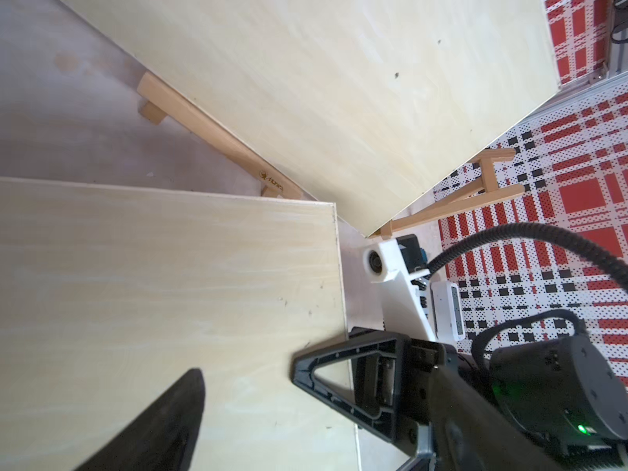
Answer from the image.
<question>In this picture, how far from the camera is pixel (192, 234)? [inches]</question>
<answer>6.8in</answer>
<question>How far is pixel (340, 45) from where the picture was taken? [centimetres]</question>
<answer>24.8cm</answer>
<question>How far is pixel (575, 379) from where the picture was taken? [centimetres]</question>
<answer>16.3cm</answer>
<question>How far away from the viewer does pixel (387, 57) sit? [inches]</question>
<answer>10.2in</answer>
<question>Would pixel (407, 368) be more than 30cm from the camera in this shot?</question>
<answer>No</answer>
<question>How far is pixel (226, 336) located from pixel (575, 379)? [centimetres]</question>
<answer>22.0cm</answer>
